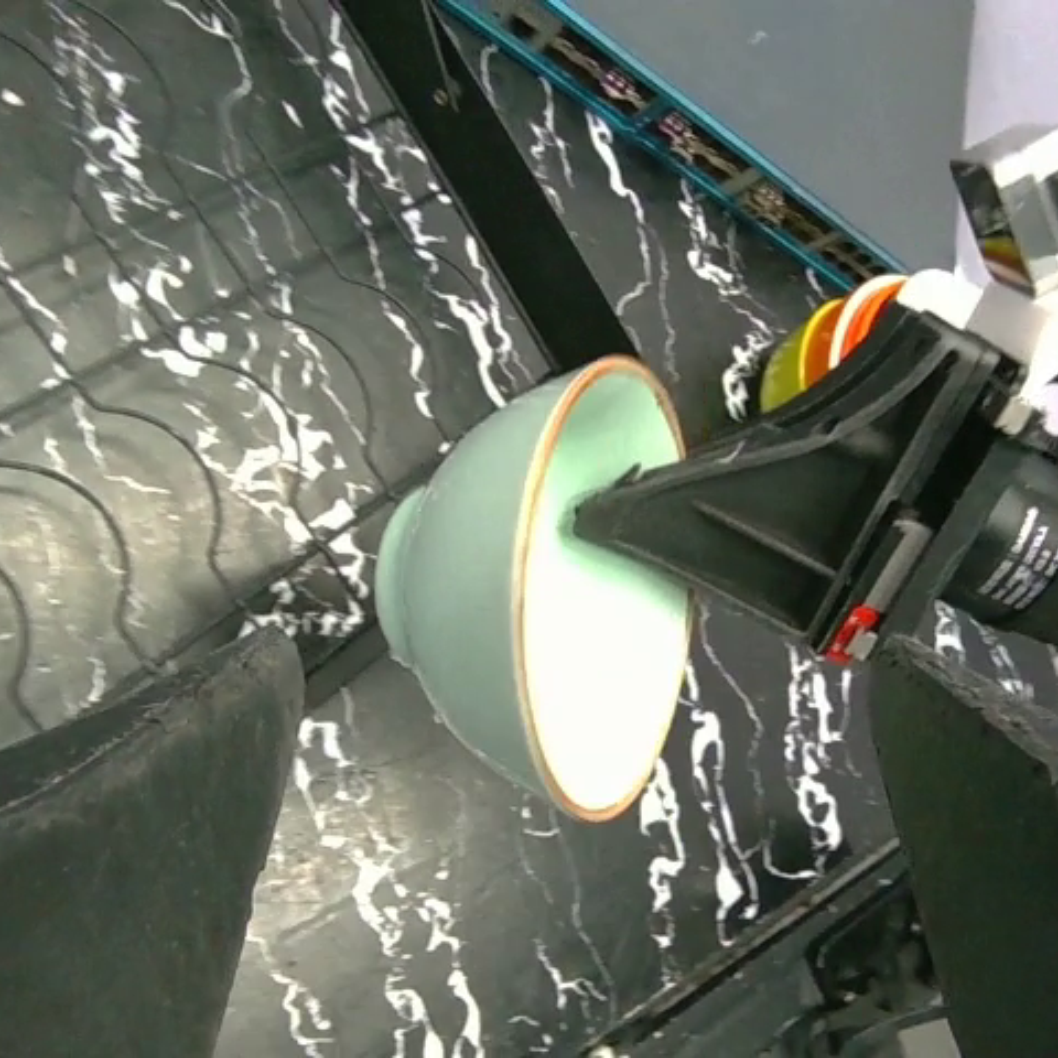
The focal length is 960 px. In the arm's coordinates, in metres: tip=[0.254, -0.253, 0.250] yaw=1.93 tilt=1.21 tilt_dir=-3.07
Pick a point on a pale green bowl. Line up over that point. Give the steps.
Pale green bowl: pixel (514, 640)
Where the gripper would land: (184, 710)
Offset right in the image ≈ 0.017 m
Offset up in the image ≈ 0.009 m
Image right, in the arm's axes = (cos(yaw), sin(yaw)) = (cos(1.93), sin(1.93)) = (-0.352, 0.936)
Image up, in the arm's axes = (-sin(yaw), cos(yaw)) = (-0.936, -0.352)
Move = offset right × image right + offset up × image up = 0.017 × (-0.352, 0.936) + 0.009 × (-0.936, -0.352) = (-0.014, 0.013) m
New position = tip + move = (0.254, -0.253) + (-0.014, 0.013) = (0.240, -0.240) m
Distance to move = √((-0.014)² + 0.013²) = 0.019 m
Lined up before moving (within 0.02 m)? 0.019 < 0.02, so yes
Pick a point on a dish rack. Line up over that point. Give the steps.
Dish rack: pixel (104, 331)
Where the gripper would land: (184, 710)
Offset right in the image ≈ -0.041 m
Offset up in the image ≈ 0.131 m
Image right, in the arm's axes = (cos(yaw), sin(yaw)) = (cos(1.93), sin(1.93)) = (-0.352, 0.936)
Image up, in the arm's axes = (-sin(yaw), cos(yaw)) = (-0.936, -0.352)
Move = offset right × image right + offset up × image up = -0.041 × (-0.352, 0.936) + 0.131 × (-0.936, -0.352) = (-0.108, -0.084) m
New position = tip + move = (0.254, -0.253) + (-0.108, -0.084) = (0.146, -0.337) m
Distance to move = √((-0.108)² + (-0.084)²) = 0.137 m
Lined up before moving (within 0.02 m)? 0.137 ≥ 0.02, so no
